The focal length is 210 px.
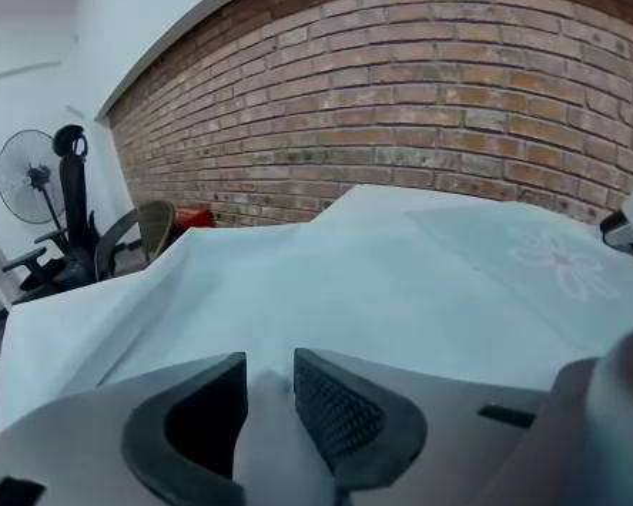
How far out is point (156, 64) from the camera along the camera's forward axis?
2.512 ft

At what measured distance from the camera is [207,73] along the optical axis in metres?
0.706

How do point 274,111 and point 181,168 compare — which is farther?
point 181,168

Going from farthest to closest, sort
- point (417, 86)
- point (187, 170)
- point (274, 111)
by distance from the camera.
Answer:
point (187, 170) > point (274, 111) > point (417, 86)

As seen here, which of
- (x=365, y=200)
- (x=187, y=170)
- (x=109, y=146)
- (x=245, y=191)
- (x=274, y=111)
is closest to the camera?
(x=365, y=200)

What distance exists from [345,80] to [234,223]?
839 mm

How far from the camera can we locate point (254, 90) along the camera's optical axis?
681mm

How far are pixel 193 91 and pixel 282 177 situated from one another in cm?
66.7

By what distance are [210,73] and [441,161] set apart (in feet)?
3.227

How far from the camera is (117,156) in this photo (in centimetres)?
145.2

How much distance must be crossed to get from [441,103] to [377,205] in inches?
16.83

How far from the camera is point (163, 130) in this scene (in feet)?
3.276

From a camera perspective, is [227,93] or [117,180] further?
[117,180]

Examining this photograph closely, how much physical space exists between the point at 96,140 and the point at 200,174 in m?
1.613

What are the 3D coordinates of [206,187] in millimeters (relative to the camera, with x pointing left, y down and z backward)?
(607, -372, -1059)

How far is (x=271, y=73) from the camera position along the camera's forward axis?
24.63 inches

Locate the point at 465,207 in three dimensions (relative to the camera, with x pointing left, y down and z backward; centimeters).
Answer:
(-25.0, -7.3, -33.3)

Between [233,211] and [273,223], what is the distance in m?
0.264

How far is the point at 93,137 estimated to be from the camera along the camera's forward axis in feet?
3.984

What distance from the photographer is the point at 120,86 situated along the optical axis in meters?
0.814

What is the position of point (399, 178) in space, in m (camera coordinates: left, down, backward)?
(-0.263, -0.226, -0.646)

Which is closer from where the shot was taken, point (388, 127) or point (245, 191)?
point (388, 127)

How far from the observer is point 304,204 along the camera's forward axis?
842 millimetres
